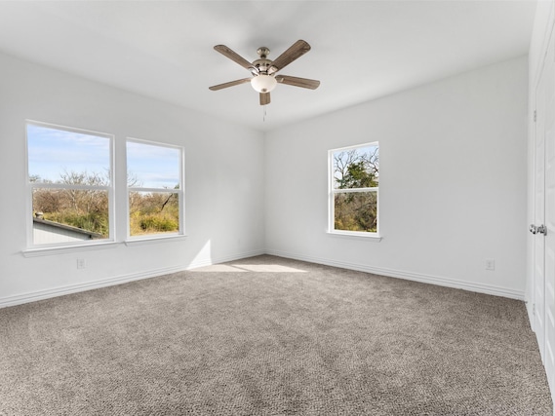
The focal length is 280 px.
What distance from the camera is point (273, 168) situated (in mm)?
5722

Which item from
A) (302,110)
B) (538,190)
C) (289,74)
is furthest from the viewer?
(302,110)

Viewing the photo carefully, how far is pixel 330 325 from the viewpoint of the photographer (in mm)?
2463

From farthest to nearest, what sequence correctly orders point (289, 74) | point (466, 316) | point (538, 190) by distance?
point (289, 74) → point (466, 316) → point (538, 190)

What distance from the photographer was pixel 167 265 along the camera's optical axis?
4.29 metres

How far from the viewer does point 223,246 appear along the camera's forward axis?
16.9ft

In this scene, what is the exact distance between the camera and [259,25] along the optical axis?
2460 millimetres

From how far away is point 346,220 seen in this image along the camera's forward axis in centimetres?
473

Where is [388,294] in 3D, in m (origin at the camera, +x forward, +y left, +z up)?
(3.29, -1.27, -0.99)

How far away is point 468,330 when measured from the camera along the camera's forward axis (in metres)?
2.36

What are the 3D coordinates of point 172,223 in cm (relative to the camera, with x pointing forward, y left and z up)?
(446, 167, -25)

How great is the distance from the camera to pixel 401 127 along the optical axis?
396 cm

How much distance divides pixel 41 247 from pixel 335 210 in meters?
4.05

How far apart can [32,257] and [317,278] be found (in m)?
3.40

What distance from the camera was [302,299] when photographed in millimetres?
3140

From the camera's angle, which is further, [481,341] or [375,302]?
[375,302]

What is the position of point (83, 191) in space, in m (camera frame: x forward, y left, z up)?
(3.51, 2.44, 0.21)

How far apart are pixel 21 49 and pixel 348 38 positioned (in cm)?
319

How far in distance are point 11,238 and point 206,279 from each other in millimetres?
2190

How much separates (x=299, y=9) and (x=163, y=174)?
119 inches

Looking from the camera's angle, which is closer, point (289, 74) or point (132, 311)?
point (132, 311)

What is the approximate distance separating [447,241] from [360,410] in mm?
2798

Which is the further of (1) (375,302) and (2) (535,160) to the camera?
(1) (375,302)
